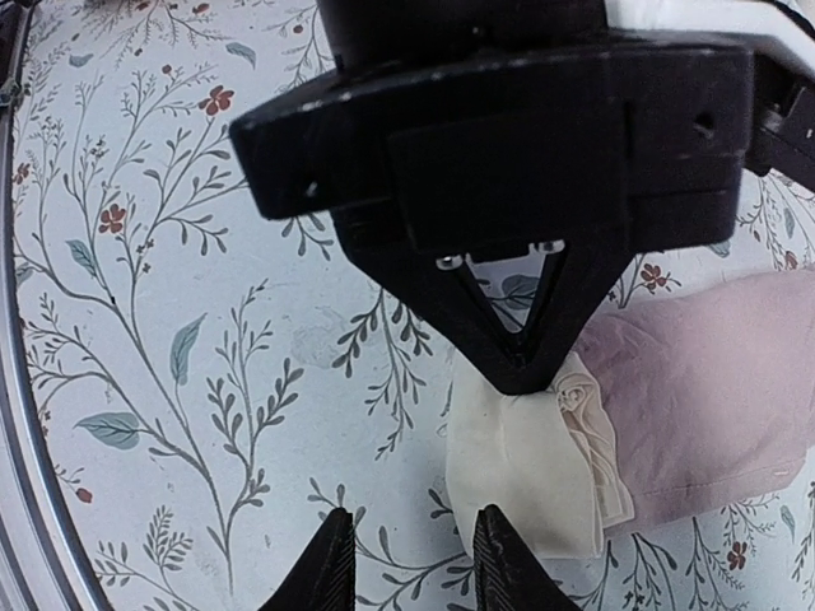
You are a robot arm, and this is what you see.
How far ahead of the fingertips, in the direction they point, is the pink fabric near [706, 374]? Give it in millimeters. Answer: about 65 mm
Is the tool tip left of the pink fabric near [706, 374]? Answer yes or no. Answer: yes
